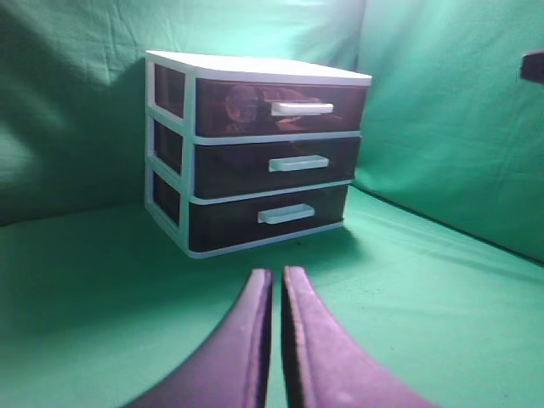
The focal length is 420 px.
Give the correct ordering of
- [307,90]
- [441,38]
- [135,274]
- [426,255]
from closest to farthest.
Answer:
[135,274] → [307,90] → [426,255] → [441,38]

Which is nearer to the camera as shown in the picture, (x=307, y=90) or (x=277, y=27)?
(x=307, y=90)

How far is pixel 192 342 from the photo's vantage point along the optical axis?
482mm

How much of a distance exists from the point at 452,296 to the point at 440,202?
29.6 centimetres

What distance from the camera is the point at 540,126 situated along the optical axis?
71.4 centimetres

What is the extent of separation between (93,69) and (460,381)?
692 millimetres

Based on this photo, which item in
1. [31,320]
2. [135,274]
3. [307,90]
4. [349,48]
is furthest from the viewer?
[349,48]

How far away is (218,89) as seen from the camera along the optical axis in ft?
1.901

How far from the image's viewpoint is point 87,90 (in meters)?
0.704

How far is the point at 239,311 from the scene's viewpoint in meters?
0.090

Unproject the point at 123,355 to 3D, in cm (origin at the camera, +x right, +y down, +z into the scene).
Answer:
(-15.9, 17.8, 45.2)

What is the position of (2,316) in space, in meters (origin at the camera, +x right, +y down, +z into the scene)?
(-0.310, 0.146, 0.486)

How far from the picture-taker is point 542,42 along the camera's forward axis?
69.2cm

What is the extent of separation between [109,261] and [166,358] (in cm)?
22.3

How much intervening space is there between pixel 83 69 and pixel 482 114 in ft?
2.332

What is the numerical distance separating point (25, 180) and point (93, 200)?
4.51 inches

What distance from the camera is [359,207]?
942 mm

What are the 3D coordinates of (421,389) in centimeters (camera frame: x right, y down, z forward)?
(16.1, 21.5, 45.5)

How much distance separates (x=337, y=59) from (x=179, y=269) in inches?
24.96

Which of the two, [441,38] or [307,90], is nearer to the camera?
[307,90]

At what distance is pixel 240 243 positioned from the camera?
694 millimetres

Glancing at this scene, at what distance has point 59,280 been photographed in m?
0.566

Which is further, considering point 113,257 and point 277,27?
point 277,27
